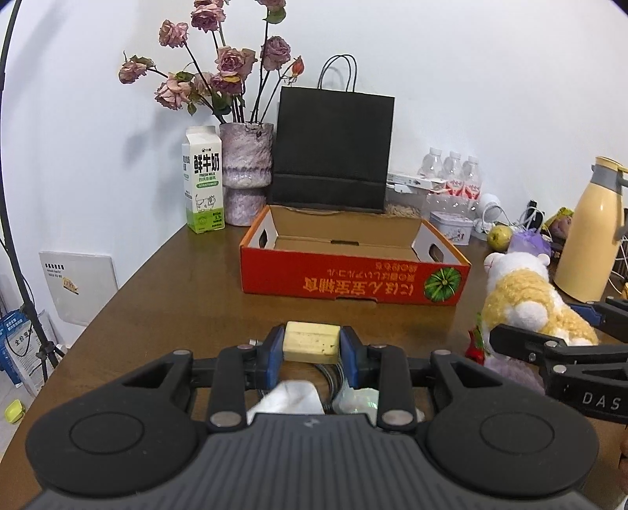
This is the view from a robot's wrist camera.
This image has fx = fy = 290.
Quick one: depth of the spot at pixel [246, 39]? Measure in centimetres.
57.4 centimetres
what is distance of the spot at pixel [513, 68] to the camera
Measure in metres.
0.584 metres
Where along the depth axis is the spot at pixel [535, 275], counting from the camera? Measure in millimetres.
158 millimetres
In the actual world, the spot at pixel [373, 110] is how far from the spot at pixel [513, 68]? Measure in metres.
0.546 metres
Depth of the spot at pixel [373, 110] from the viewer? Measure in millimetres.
564 millimetres
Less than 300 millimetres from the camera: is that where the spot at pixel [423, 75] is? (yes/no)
no
